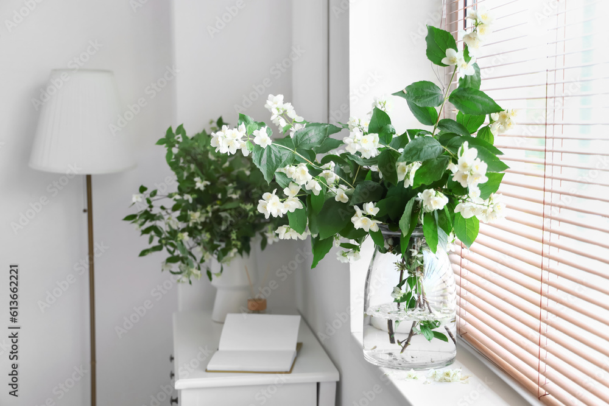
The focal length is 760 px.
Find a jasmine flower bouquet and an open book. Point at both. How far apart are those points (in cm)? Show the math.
Jasmine flower bouquet: pixel (386, 162), depth ≈ 127.1 cm
Open book: pixel (256, 344), depth ≈ 183.9 cm
Offset across the image ≈ 47.9 cm
Depth offset = 183.9 − 127.1 = 56.8 cm
Straight-line distance = √(offset across the image² + depth offset²) = √(47.9² + 56.8²) = 74.3 cm
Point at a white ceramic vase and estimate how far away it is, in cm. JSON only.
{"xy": [234, 286], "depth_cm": 211.4}
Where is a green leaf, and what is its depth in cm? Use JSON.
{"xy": [473, 101], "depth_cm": 119.7}
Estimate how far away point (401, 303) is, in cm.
138.0
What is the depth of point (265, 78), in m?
2.27
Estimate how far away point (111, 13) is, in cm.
238.5
